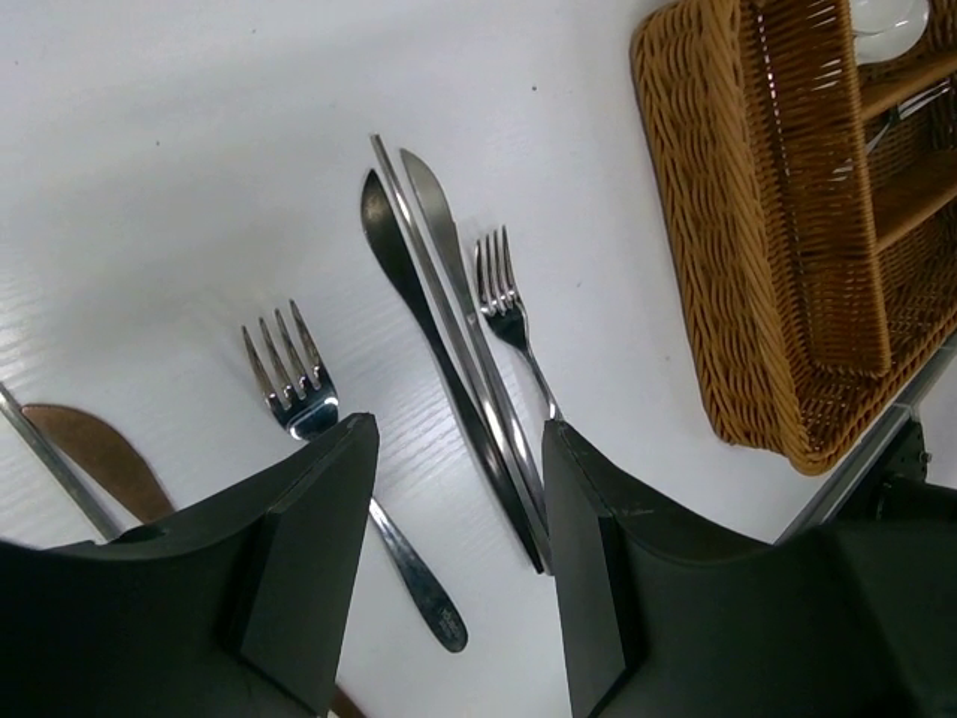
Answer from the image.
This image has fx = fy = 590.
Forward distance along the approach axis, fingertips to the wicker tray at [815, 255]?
9.1in
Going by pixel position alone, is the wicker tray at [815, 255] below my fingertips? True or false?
false
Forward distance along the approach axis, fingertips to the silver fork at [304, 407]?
2.0in
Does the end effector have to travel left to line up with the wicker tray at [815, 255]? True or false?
false
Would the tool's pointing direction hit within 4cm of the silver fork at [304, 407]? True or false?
false
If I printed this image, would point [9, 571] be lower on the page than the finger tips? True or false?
true
